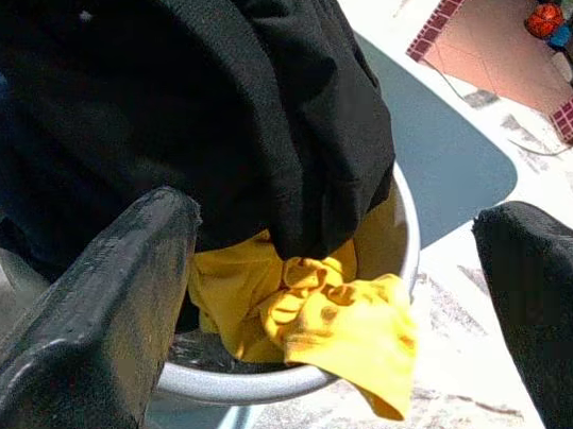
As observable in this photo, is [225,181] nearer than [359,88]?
Yes

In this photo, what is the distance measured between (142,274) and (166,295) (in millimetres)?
16

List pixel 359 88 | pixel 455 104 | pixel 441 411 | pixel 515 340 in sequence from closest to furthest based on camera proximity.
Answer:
pixel 515 340, pixel 359 88, pixel 455 104, pixel 441 411

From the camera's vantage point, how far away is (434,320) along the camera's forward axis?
1092 millimetres

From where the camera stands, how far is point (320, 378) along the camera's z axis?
278 millimetres

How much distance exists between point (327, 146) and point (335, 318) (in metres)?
0.131

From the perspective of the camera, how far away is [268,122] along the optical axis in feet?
0.716

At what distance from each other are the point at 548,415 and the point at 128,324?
0.074 meters

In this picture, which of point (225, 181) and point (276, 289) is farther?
point (276, 289)

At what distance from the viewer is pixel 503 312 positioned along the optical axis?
91 mm

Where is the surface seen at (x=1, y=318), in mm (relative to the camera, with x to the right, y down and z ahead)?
(-495, 180, 774)

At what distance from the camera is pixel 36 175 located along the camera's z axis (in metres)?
0.231

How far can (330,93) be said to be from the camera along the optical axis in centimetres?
23.5

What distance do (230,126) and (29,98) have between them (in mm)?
92

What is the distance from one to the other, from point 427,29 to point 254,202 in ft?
4.674

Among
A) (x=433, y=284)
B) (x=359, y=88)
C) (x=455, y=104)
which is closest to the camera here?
(x=359, y=88)

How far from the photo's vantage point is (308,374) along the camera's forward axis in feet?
0.911

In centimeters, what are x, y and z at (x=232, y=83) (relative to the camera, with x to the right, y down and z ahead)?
(-2.5, -6.1, 20.2)

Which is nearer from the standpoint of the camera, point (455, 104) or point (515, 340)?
point (515, 340)

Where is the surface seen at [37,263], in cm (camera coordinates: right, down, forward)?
(-14.3, 2.8, 25.4)

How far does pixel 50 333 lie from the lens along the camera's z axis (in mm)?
58

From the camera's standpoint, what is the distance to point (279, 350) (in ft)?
1.157

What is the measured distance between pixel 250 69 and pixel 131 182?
0.078 metres
